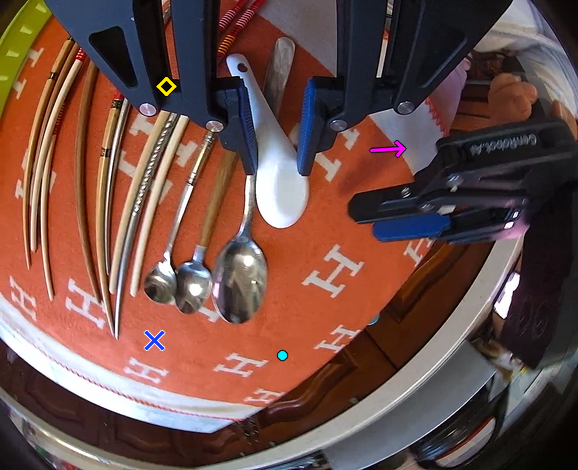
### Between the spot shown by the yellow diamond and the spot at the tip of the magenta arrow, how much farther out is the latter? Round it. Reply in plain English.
That's about 12 cm.

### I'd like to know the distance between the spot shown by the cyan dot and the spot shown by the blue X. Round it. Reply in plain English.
Around 15 cm.

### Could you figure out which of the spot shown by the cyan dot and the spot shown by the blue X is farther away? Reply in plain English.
I'd go with the spot shown by the cyan dot.

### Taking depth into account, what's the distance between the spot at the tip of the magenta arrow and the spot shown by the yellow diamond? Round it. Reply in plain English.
Around 20 cm.

